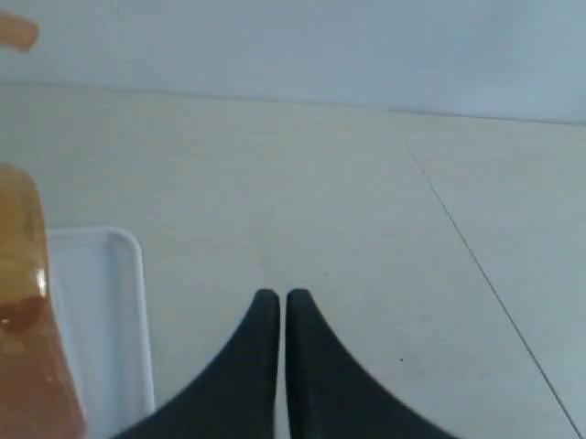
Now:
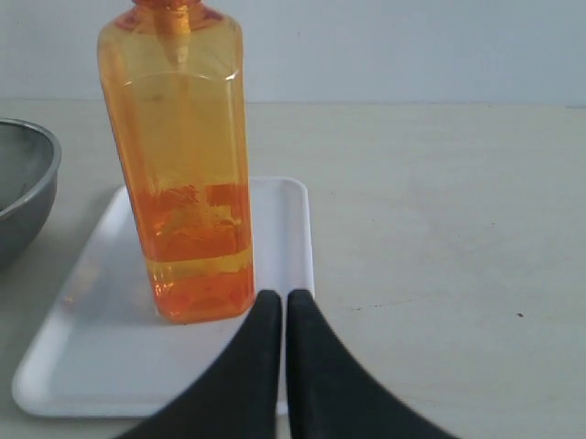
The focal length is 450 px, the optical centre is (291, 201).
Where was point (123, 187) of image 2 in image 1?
out of view
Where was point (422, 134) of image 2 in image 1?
[264, 152]
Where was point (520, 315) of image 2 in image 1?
hidden
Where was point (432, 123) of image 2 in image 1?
[274, 136]
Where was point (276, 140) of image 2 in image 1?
[97, 159]
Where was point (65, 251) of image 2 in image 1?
out of view
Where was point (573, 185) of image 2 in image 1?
[394, 222]
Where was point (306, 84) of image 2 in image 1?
[133, 76]
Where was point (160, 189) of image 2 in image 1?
out of view
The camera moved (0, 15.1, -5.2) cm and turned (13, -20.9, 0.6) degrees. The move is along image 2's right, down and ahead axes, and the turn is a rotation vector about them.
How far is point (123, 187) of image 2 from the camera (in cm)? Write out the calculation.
Same point in image 1: out of view, so can't triangulate
Depth by eye ≈ 47.1 cm
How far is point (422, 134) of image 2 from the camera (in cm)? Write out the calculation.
Same point in image 1: (264, 152)
Lens distortion: small
Without the rotation = (264, 152) rotated by (-13, 20.9, -0.6) degrees = (433, 255)
Shift in y = 255 - 134 = 121 px
Pixels from centre = 255 - 201 = 54 px
Depth = (focal length · move down - pixels from centre · move ahead) / shift = (450 · 15.1 - 54 · (-5.2)) / 121 = (6795 - (-280.8)) / 121 = 7075.8 / 121 = 58.5 cm
